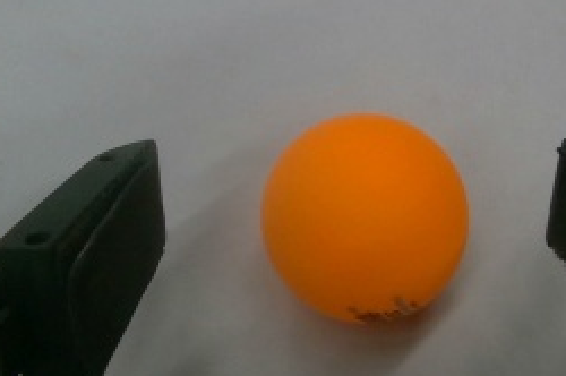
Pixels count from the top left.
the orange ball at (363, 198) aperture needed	37 mm
